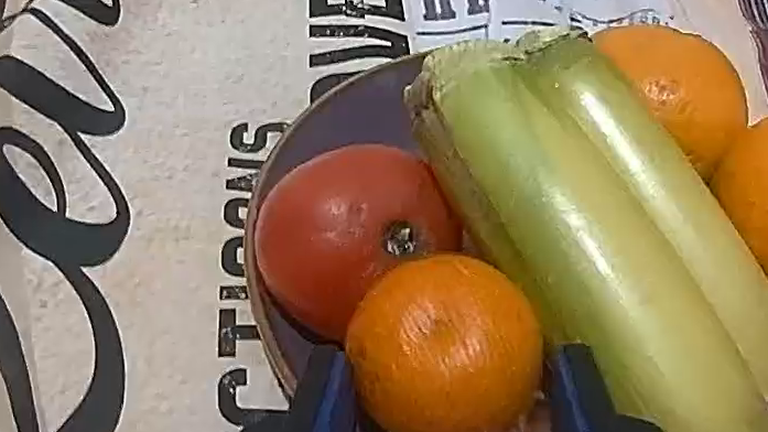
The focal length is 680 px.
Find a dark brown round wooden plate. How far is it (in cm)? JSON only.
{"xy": [364, 111], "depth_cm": 22.1}
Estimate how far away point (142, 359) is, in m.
0.16
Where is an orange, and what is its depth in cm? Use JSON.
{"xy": [443, 345], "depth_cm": 11.8}
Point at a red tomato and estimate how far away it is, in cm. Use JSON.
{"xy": [357, 211], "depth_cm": 14.4}
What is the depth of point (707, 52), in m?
0.21
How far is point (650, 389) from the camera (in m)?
0.12
